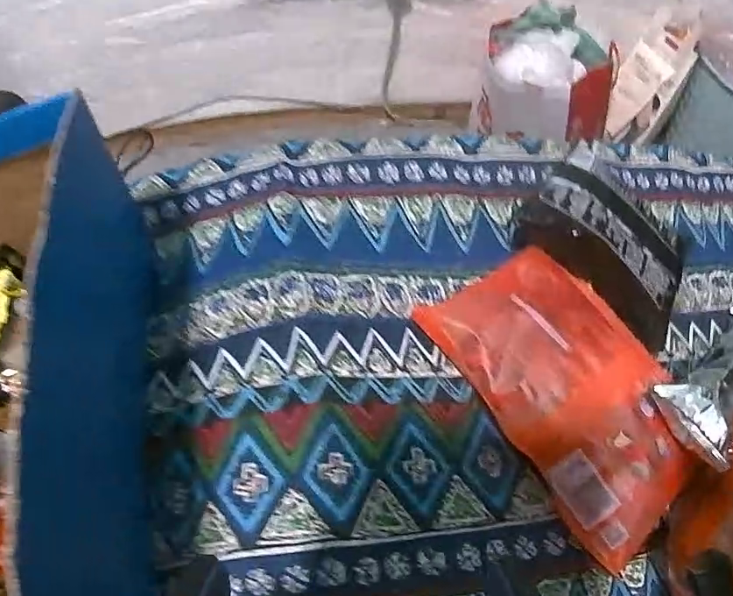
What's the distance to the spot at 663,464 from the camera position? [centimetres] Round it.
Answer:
21 centimetres
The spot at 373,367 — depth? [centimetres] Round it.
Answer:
24 centimetres
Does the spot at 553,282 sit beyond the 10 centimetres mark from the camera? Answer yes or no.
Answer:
Yes
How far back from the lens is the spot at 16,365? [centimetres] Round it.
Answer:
12 centimetres
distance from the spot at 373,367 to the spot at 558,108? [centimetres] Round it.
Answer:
54 centimetres
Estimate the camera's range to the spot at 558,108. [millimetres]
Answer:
635 millimetres
